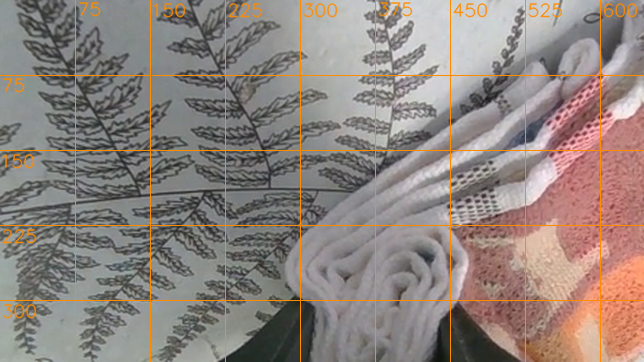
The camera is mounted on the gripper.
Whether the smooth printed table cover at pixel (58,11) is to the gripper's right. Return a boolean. False
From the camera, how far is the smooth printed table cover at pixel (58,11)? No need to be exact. 8 cm.
